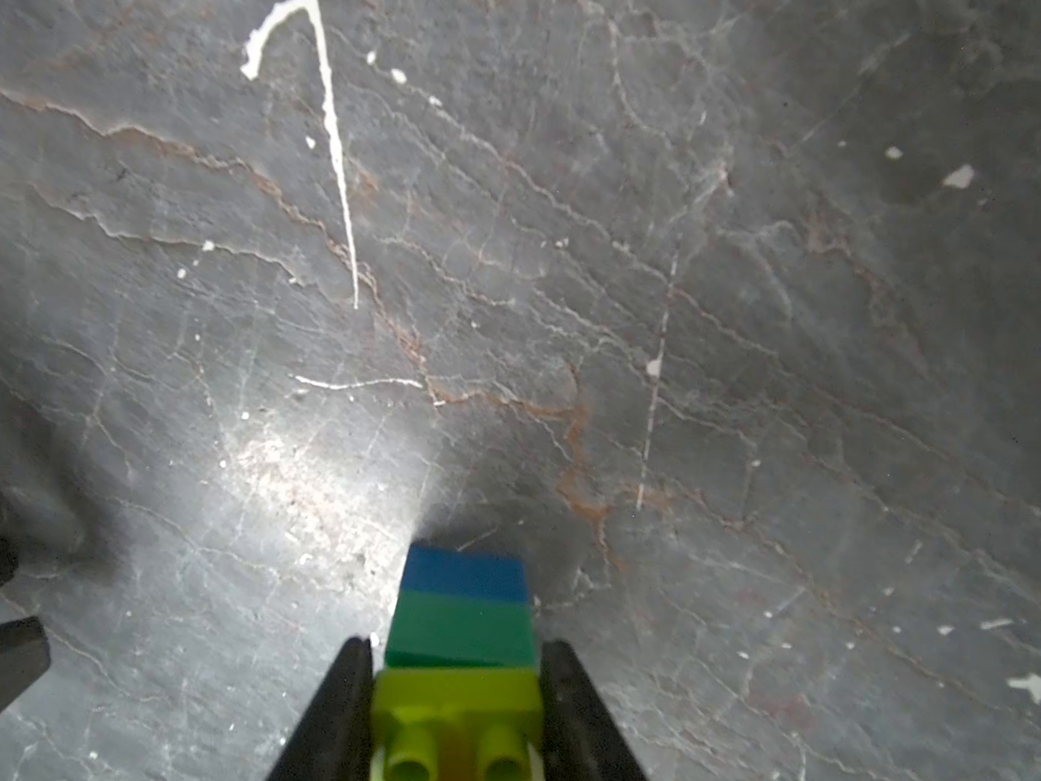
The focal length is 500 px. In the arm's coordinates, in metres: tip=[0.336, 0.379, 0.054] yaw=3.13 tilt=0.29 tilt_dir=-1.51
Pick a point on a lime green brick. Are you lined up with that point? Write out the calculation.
Lime green brick: at (457, 691)
Going straight down, the gripper lands at: (470, 662)
Offset right in the image ≈ -0.002 m
Offset up in the image ≈ 0.004 m
Image right, in the arm's axes = (cos(yaw), sin(yaw)) = (cos(3.13), sin(3.13)) = (-1.000, 0.012)
Image up, in the arm's axes = (-sin(yaw), cos(yaw)) = (-0.012, -1.000)
Move = offset right × image right + offset up × image up = -0.002 × (-1.000, 0.012) + 0.004 × (-0.012, -1.000) = (0.002, -0.004) m
New position = tip + move = (0.336, 0.379) + (0.002, -0.004) = (0.338, 0.375) m
Length of the move = √(0.002² + (-0.004)²) = 0.004 m
Lined up (within 0.02 m)? 0.004 < 0.02, so yes
